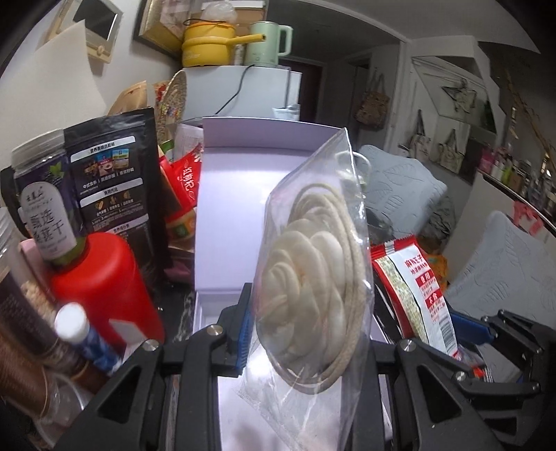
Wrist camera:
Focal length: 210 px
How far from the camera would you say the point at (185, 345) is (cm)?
7.1 cm
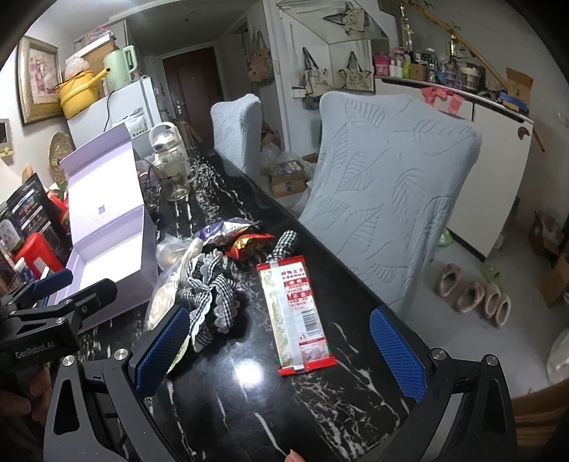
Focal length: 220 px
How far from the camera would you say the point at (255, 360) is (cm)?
21.1 cm
